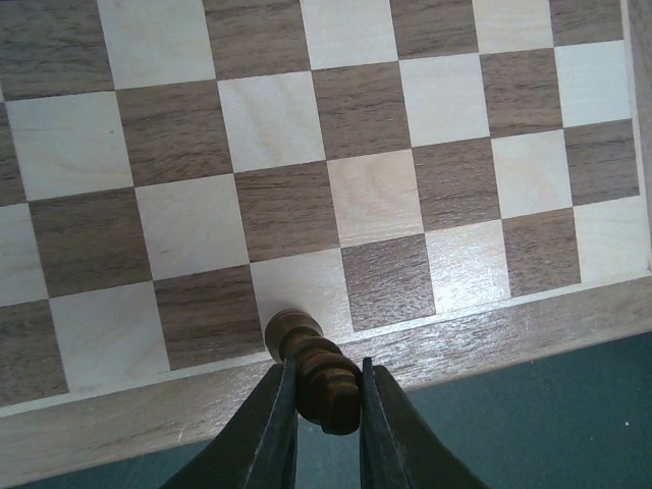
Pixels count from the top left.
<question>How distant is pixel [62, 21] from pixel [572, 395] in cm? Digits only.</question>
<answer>24.4</answer>
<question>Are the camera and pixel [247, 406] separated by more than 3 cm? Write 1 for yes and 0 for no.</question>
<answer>1</answer>
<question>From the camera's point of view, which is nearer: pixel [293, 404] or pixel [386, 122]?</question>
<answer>pixel [293, 404]</answer>
